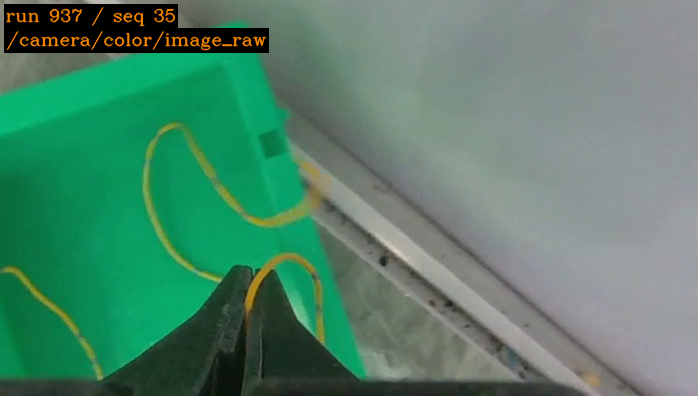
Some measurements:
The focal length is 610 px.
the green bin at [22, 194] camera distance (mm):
214
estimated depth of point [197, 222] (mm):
234
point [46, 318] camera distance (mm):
216
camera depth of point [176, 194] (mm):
232
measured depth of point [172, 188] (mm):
232
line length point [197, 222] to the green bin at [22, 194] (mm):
66
